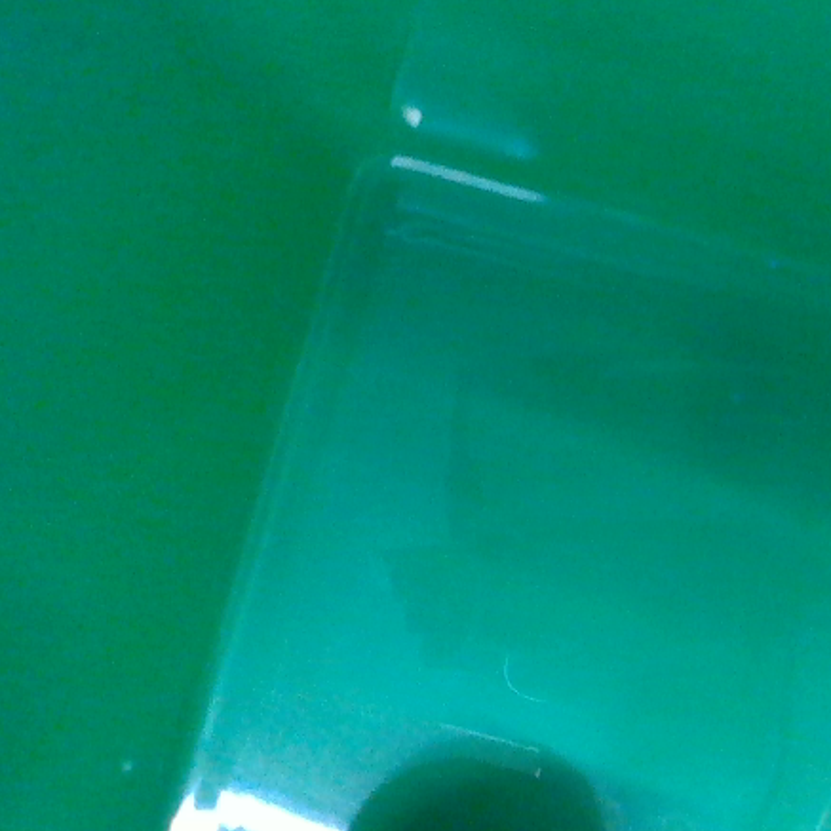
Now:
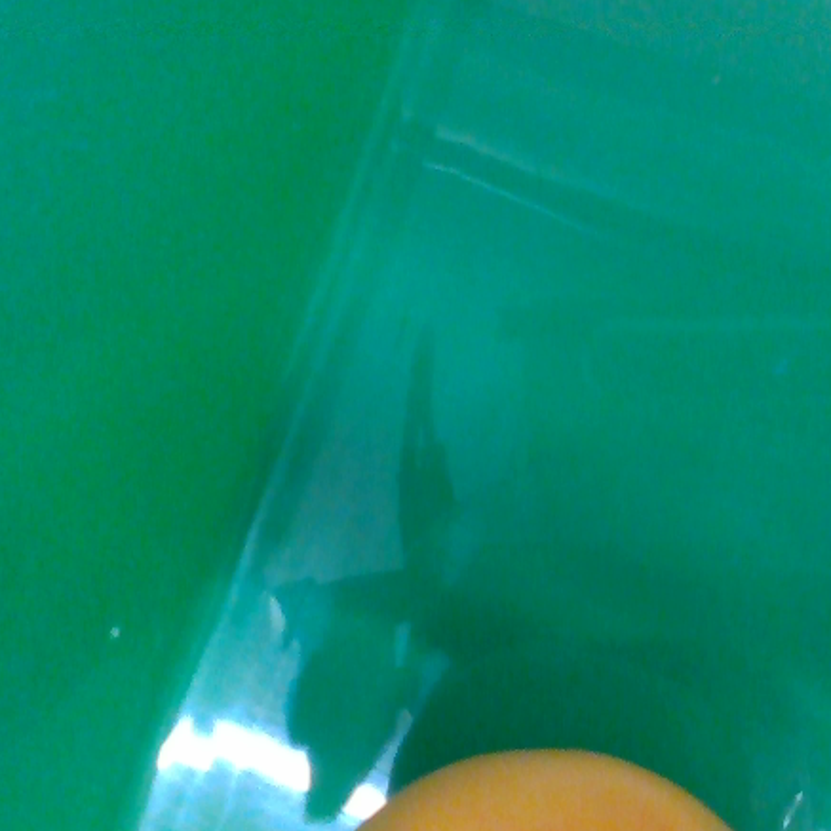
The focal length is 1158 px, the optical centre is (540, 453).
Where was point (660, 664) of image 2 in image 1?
[509, 776]
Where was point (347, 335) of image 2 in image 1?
[271, 561]
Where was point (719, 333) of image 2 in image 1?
[530, 541]
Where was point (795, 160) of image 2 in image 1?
[570, 422]
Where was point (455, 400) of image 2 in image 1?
[350, 600]
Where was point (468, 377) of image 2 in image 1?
[358, 583]
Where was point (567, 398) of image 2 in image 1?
[429, 593]
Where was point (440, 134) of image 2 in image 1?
[326, 419]
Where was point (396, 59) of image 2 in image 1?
[292, 374]
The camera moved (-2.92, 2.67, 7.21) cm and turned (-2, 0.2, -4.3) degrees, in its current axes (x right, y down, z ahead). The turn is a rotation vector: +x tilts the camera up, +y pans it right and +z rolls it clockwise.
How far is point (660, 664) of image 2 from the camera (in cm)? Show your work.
Match in image 1: (509, 776)
Lens distortion: small
Corrected for the turn = (509, 776) rotated by (2, -0.2, 4.3) degrees = (483, 730)
Shift in x = 483 - 660 = -177 px
Pixels from centre = 483 - 540 = -57 px
Depth = (focal length * move right - pixels from centre * move ahead) / shift = (1158 * (-2.92) - (-57) * 7.21) / (-177) = (-3381.36 - (-410.97)) / (-177) = -2970.39 / (-177) = 16.8 cm
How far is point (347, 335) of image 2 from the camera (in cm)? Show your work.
Match in image 1: (271, 561)
Lens distortion: small
Corrected for the turn = (271, 561) rotated by (2, -0.2, 4.3) degrees = (262, 500)
Shift in y = 500 - 335 = 165 px
Pixels from centre = 500 - 453 = 47 px
Depth = (focal length * move down - pixels from centre * move ahead) / shift = (1158 * 2.67 - 47 * 7.21) / 165 = (3091.86 - 338.87) / 165 = 2752.99 / 165 = 16.7 cm
